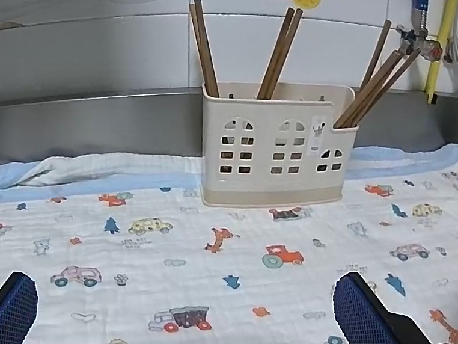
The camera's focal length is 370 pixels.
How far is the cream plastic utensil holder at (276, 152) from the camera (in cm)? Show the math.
Physical size ≈ 15.6 cm
Edges: (279, 83), (279, 206)
Apparent size = 206 - 83 = 123 px
Distance = focal length × physical size / apparent size = 370 × 15.6 / 123 = 46.9 cm
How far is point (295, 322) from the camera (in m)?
0.305
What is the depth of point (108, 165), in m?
0.511
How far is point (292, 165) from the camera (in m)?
0.439
